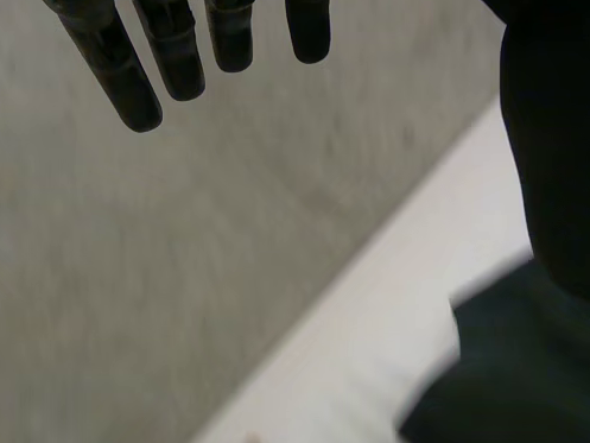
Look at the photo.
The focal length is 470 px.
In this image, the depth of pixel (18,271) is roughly 22 in.
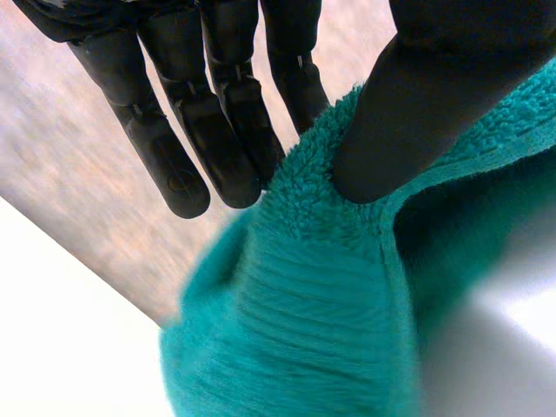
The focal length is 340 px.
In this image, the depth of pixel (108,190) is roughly 17 in.
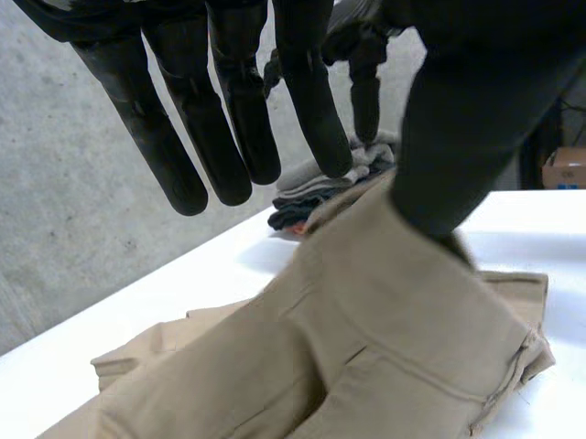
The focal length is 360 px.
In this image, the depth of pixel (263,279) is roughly 22 in.
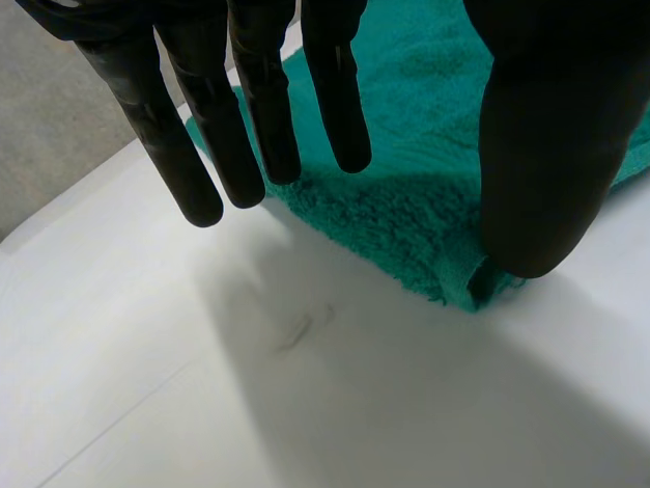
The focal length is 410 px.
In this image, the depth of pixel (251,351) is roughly 7 in.
